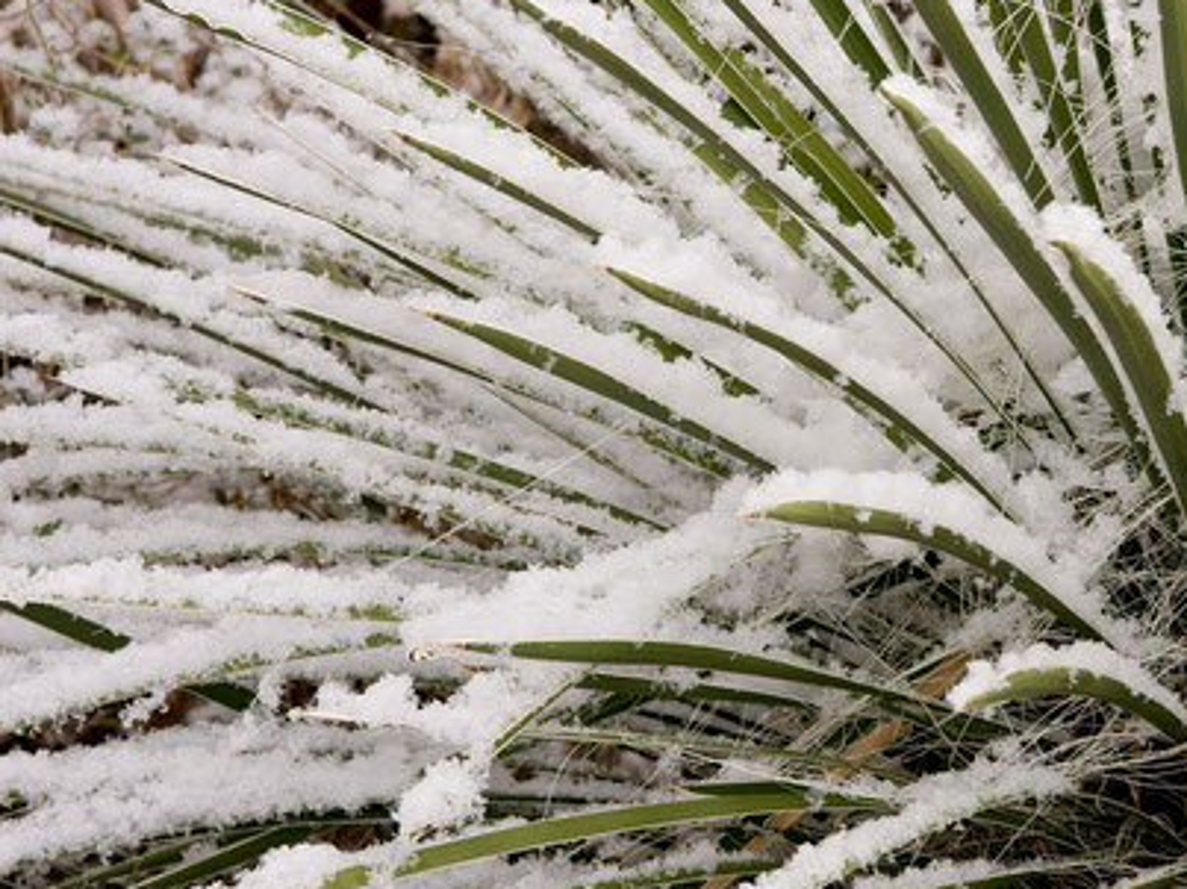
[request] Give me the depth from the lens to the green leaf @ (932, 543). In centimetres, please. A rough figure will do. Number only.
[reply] 97
